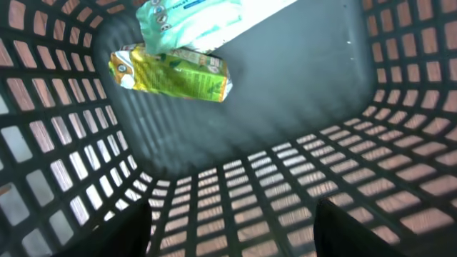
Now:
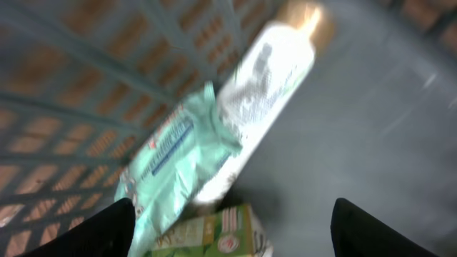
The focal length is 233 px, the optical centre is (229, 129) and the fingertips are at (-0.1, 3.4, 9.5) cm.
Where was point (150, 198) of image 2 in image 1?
[179, 22]
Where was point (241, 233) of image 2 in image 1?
[221, 69]
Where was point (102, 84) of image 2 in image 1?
out of view
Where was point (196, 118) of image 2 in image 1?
out of view
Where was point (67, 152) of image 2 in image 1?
out of view
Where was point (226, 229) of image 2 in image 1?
[213, 64]
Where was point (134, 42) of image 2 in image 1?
out of view
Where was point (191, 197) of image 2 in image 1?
[204, 33]
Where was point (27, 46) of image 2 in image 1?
out of view
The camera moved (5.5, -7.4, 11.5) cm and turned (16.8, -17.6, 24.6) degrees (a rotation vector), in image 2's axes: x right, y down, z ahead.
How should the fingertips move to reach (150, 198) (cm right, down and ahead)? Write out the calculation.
Match in image 1: (179, 22)
Lens distortion: small
Corrected for the turn = (179, 22) rotated by (-16.8, 17.6, -24.6) degrees = (229, 110)
Shift in y = 110 − 198 = -88 px
Pixels from centre = 110 − 129 = -19 px
Depth = (focal length × move down − pixels from centre × move ahead) ÷ shift = (233 × (-7.4) − (-19) × 11.5) ÷ (-88) = (-1724.2 − (-218.5)) ÷ (-88) = -1505.7 ÷ (-88) = 17.1 cm
Right of the camera = (x − centre x) × depth ÷ focal length = (150 − 229) × 17.1 ÷ 233 = -5.8 cm
Down from the camera = (y − centre y) × depth ÷ focal length = (198 − 129) × 17.1 ÷ 233 = 5.1 cm
From the fingertips = (right, down, depth) − fingertips = (-5.8, 5.1, 17.1) − (-0.1, 3.4, 9.5) = (-5.7, 1.7, 7.6) cm
Would the fingertips close on that exact spot? no
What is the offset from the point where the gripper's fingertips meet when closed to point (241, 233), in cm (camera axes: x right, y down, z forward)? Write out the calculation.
Match in image 1: (221, 69)
Lens distortion: small
Corrected for the turn = (221, 69) rotated by (-16.8, 17.6, -24.6) degrees = (282, 130)
Shift in y = 130 − 233 = -103 px
Pixels from centre = 130 − 129 = 1 px
Depth = (focal length × move down − pixels from centre × move ahead) ÷ shift = (233 × (-7.4) − 1 × 11.5) ÷ (-103) = (-1724.2 − 11.5) ÷ (-103) = -1735.7 ÷ (-103) = 16.9 cm
Right of the camera = (x − centre x) × depth ÷ focal length = (241 − 229) × 16.9 ÷ 233 = 0.9 cm
Down from the camera = (y − centre y) × depth ÷ focal length = (233 − 129) × 16.9 ÷ 233 = 7.5 cm
From the fingertips = (right, down, depth) − fingertips = (0.9, 7.5, 16.9) − (-0.1, 3.4, 9.5) = (1.0, 4.1, 7.4) cm
Would the fingertips close on that exact spot? no
